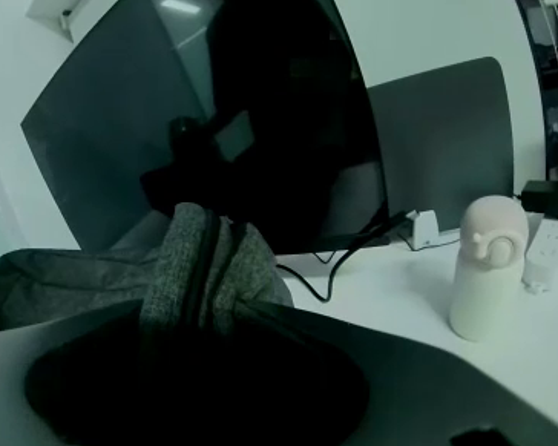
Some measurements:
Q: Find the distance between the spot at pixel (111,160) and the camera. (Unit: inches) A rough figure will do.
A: 10
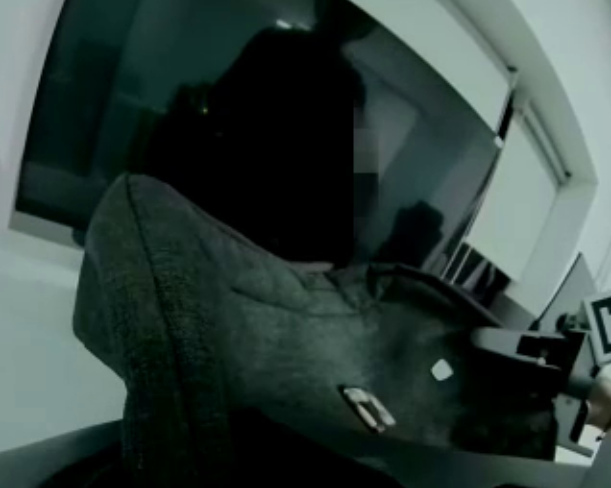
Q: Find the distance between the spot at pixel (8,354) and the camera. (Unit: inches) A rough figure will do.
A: 7
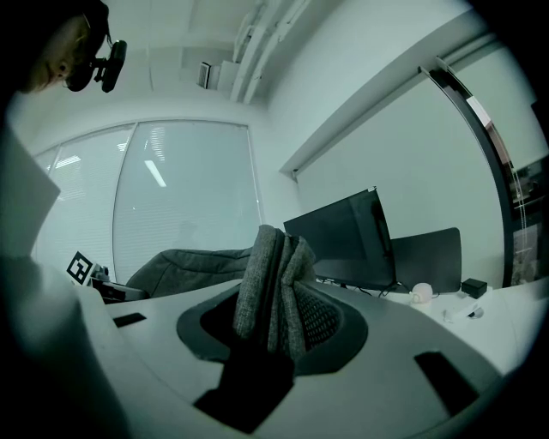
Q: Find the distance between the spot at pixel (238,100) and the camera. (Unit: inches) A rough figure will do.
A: 49
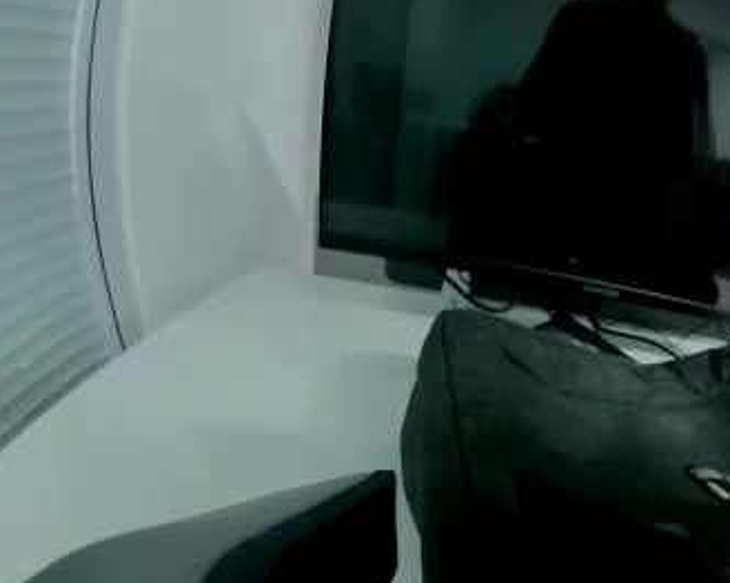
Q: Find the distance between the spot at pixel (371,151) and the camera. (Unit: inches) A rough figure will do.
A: 12
